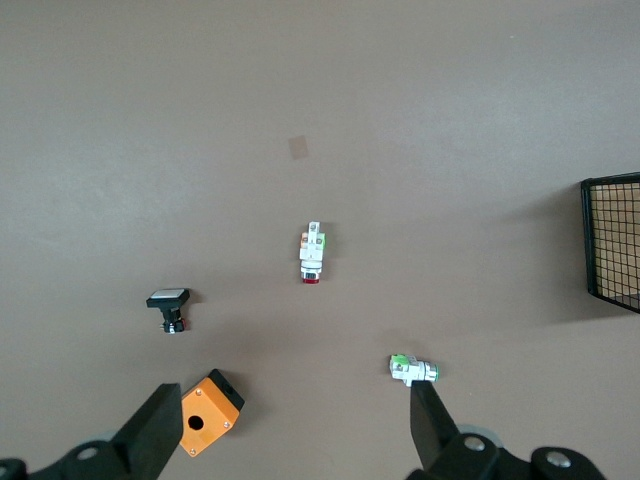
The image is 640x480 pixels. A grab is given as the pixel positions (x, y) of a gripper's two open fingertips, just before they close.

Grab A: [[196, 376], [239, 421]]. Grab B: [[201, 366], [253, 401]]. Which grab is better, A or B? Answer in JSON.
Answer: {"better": "A", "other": "slips"}

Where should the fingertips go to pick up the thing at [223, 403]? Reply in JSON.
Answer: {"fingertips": [[187, 411], [248, 422]]}

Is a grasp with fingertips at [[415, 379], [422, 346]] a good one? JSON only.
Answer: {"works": true}

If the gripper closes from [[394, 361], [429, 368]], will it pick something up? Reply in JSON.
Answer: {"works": false, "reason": "too_narrow"}

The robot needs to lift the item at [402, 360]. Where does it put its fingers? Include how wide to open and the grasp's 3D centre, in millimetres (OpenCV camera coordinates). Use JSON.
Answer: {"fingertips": [[384, 359], [439, 370]], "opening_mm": 79, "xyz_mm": [125, 170, 544]}

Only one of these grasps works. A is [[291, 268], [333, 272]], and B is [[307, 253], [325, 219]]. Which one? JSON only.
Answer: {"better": "A", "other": "finger_hits_object"}

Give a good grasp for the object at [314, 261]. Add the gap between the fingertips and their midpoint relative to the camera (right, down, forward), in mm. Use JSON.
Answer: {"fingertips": [[295, 250], [330, 252]], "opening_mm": 49, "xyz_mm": [-14, 10, 535]}

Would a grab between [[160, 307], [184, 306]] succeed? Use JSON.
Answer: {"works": false, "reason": "finger_hits_object"}

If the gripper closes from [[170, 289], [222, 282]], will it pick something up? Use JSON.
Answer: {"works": false, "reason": "finger_hits_object"}

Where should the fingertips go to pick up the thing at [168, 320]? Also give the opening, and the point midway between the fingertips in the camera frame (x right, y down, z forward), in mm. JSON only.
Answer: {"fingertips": [[150, 309], [195, 304]], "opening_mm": 69, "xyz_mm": [-218, 91, 559]}

